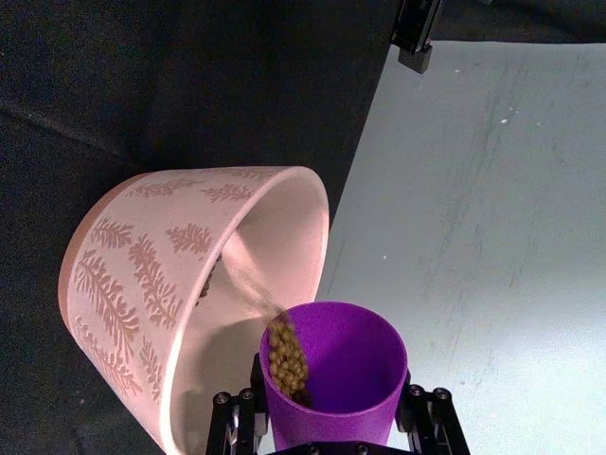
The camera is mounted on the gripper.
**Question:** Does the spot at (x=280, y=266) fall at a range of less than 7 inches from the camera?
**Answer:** Nope

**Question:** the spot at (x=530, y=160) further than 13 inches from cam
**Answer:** Yep

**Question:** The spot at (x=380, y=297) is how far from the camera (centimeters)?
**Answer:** 74 centimeters

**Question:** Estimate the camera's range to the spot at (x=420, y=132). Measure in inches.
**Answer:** 30 inches

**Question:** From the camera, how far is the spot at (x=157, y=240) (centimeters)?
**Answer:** 13 centimeters

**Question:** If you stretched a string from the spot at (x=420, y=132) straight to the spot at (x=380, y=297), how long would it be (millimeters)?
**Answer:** 343 millimeters

